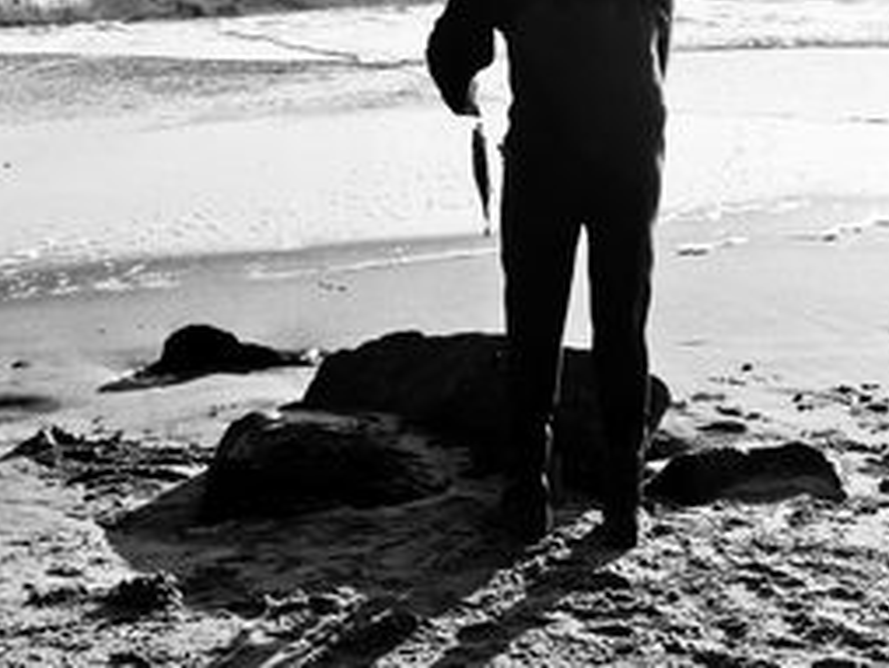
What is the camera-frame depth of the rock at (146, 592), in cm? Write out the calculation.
Edge pixels: (103, 603), (180, 588)
True span parallel to the image plane ≈ 16.5 cm
Span in the image = √((180 - 103)² + (603 - 588)²) = 78 px
Focal length ≈ 1990 px
Depth = focal length × true span / span in the image = 1990 × 16.5 / 78 = 421.0 cm
